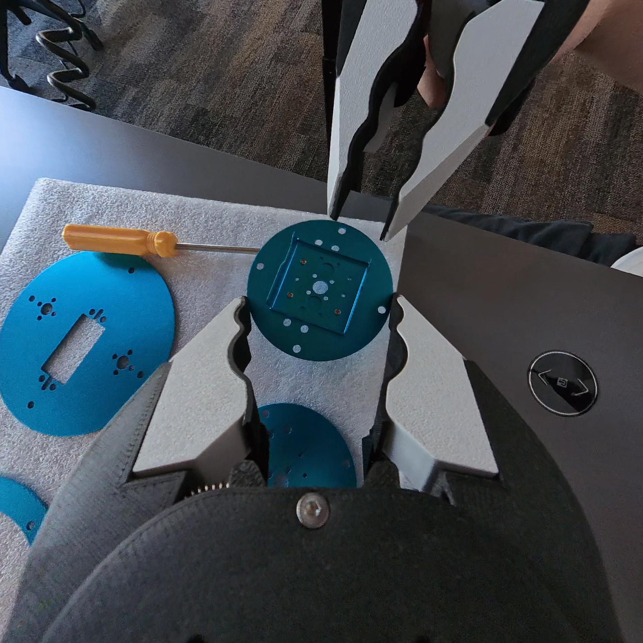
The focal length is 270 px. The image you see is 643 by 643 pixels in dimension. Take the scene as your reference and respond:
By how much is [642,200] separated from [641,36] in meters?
1.18

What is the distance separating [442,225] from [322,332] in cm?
10.7

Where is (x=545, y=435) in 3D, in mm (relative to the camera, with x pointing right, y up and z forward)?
(118, -60, 143)

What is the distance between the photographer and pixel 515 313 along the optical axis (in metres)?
0.16

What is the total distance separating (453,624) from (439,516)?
0.044 feet

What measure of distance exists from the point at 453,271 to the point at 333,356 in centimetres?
9.3

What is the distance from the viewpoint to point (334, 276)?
149mm

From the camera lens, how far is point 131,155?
0.690 ft

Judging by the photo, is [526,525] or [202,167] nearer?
[526,525]

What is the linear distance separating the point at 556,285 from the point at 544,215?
3.368ft

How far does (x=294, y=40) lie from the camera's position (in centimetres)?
118.4

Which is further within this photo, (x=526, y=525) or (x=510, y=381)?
(x=510, y=381)

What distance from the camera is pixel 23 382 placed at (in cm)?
17.0

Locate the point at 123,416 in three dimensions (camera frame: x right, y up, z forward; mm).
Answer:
(-53, -25, 73)

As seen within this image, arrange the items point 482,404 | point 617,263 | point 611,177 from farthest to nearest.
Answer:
point 611,177, point 617,263, point 482,404

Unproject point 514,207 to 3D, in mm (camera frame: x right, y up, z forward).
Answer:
(662, 388, 925)

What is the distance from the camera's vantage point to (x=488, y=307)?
0.526ft

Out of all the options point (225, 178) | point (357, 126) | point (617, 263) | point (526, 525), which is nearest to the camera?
point (526, 525)

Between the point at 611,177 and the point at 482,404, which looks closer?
the point at 482,404

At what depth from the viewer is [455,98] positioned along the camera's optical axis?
0.387ft

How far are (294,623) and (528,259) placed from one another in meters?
0.20

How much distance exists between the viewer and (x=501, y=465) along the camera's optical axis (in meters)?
0.06

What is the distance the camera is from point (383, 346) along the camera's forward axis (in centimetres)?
15.8
